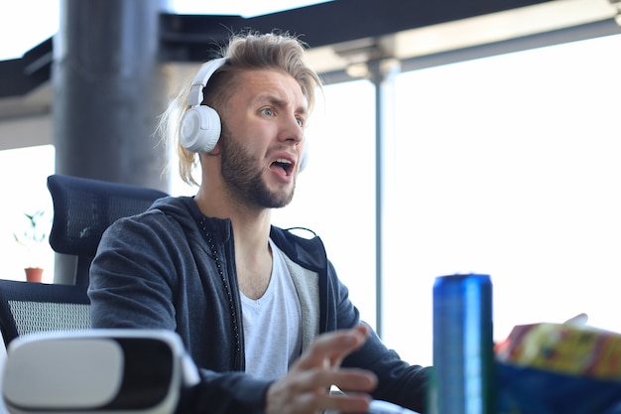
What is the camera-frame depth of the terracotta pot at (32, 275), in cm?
417.6
